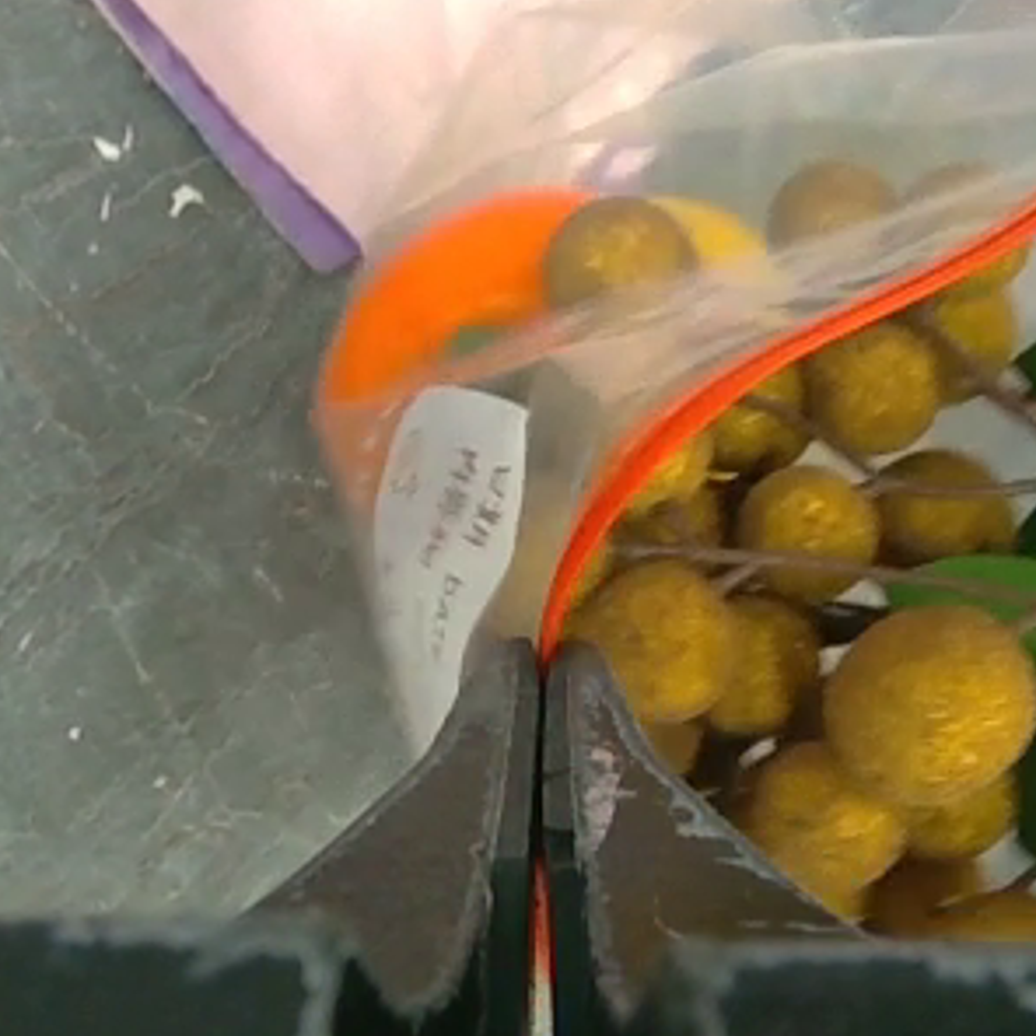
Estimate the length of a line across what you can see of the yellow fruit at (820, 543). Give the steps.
Real span ~ 2.1 cm
Endpoints: (759, 483), (856, 579)
Span in pixels = sqrt((856 - 759)**2 + (579 - 483)**2) = 136 px
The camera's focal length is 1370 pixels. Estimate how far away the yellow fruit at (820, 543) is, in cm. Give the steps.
Depth = focal length * real span / span in pixels = 1370 * 2.1 / 136 = 21.2 cm
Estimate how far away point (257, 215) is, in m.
0.404
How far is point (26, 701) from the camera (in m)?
0.354
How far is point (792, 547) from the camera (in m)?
0.204
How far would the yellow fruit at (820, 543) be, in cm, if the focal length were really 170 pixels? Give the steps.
Depth = focal length * real span / span in pixels = 170 * 2.1 / 136 = 2.6 cm
